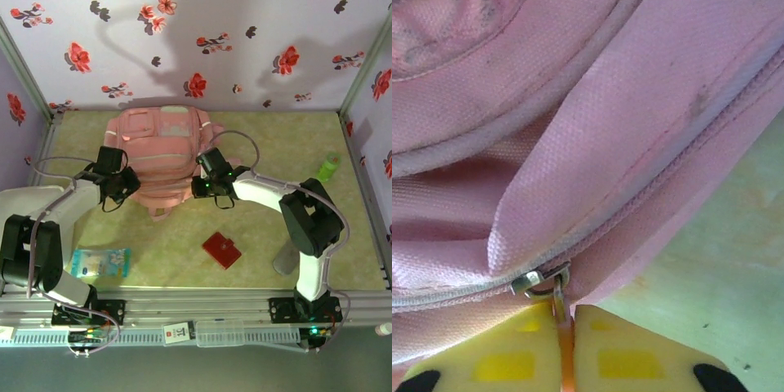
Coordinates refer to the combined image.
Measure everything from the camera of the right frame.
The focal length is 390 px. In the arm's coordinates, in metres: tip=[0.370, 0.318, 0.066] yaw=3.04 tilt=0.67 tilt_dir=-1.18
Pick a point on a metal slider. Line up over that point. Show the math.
Metal slider: pixel (535, 280)
Going straight down, the gripper lands at: (597, 304)
Offset right in the image ≈ -0.007 m
Offset up in the image ≈ 0.010 m
Image right, in the arm's axes = (cos(yaw), sin(yaw)) = (cos(3.04), sin(3.04)) = (-0.995, 0.101)
Image up, in the arm's axes = (-sin(yaw), cos(yaw)) = (-0.101, -0.995)
Move = offset right × image right + offset up × image up = -0.007 × (-0.995, 0.101) + 0.010 × (-0.101, -0.995) = (0.006, -0.011) m
Target = tip + move = (0.370, 0.318) + (0.006, -0.011) = (0.376, 0.307) m
Length of the move = √(0.006² + (-0.011)²) = 0.013 m
Already lined up (within 0.02 m)? 0.013 < 0.02, so yes
